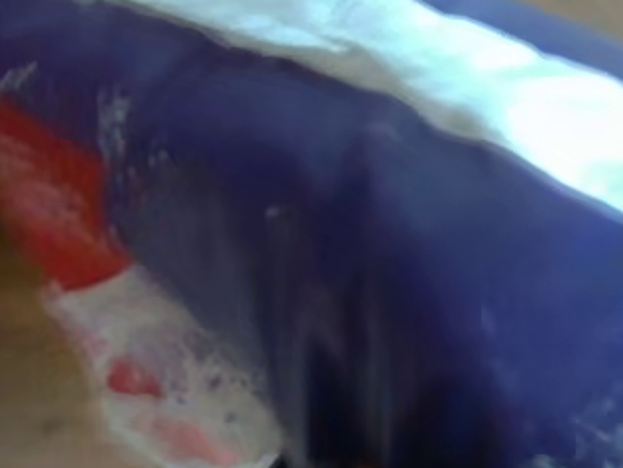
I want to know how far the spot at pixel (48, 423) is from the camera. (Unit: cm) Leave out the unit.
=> 15.0
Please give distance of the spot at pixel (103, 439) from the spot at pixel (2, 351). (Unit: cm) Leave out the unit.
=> 3.0
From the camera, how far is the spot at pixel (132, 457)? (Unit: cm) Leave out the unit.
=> 16.0
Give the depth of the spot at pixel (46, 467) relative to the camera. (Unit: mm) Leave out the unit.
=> 149
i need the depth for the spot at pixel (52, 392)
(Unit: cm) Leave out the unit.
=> 15.2
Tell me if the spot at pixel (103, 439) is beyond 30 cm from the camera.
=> No
